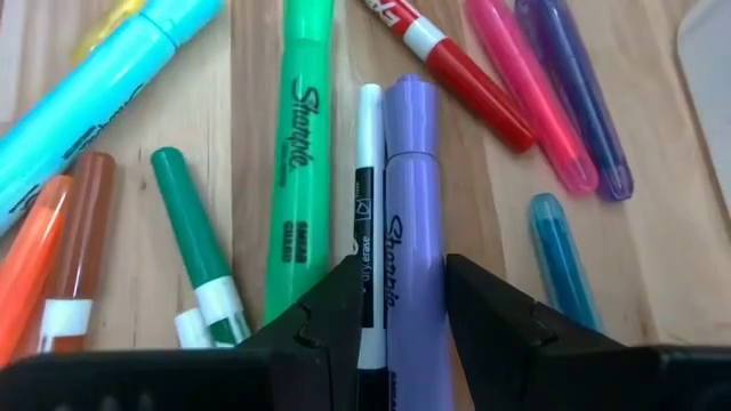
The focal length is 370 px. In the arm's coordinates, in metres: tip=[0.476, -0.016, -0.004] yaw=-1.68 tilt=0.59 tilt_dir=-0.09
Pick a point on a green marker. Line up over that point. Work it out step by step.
Green marker: pixel (203, 258)
Where the gripper would land: (407, 269)
Offset right in the image ≈ -0.056 m
Offset up in the image ≈ 0.002 m
Image right, in the arm's axes = (cos(yaw), sin(yaw)) = (cos(-1.68), sin(-1.68)) = (-0.109, -0.994)
Image up, in the arm's axes = (-sin(yaw), cos(yaw)) = (0.994, -0.109)
Move = offset right × image right + offset up × image up = -0.056 × (-0.109, -0.994) + 0.002 × (0.994, -0.109) = (0.008, 0.055) m
New position = tip + move = (0.476, -0.016) + (0.008, 0.055) = (0.484, 0.039) m
Distance to move = √(0.008² + 0.055²) = 0.056 m
Lined up to begin with (within 0.02 m)? 0.056 ≥ 0.02, so no
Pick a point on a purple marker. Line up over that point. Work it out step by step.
Purple marker: pixel (417, 332)
Where the gripper would land: (407, 269)
Offset right in the image ≈ 0.001 m
Offset up in the image ≈ -0.017 m
Image right, in the arm's axes = (cos(yaw), sin(yaw)) = (cos(-1.68), sin(-1.68)) = (-0.109, -0.994)
Image up, in the arm's axes = (-sin(yaw), cos(yaw)) = (0.994, -0.109)
Move = offset right × image right + offset up × image up = 0.001 × (-0.109, -0.994) + (-0.017) × (0.994, -0.109) = (-0.017, 0.001) m
New position = tip + move = (0.476, -0.016) + (-0.017, 0.001) = (0.459, -0.015) m
Distance to move = √((-0.017)² + 0.001²) = 0.017 m
Lined up to begin with (within 0.02 m)? 0.017 < 0.02, so yes
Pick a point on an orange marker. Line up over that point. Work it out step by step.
Orange marker: pixel (26, 266)
Where the gripper would land: (407, 269)
Offset right in the image ≈ -0.108 m
Offset up in the image ≈ -0.001 m
Image right, in the arm's axes = (cos(yaw), sin(yaw)) = (cos(-1.68), sin(-1.68)) = (-0.109, -0.994)
Image up, in the arm's axes = (-sin(yaw), cos(yaw)) = (0.994, -0.109)
Move = offset right × image right + offset up × image up = -0.108 × (-0.109, -0.994) + (-0.001) × (0.994, -0.109) = (0.011, 0.107) m
New position = tip + move = (0.476, -0.016) + (0.011, 0.107) = (0.487, 0.091) m
Distance to move = √(0.011² + 0.107²) = 0.108 m
Lined up to begin with (within 0.02 m)? 0.108 ≥ 0.02, so no
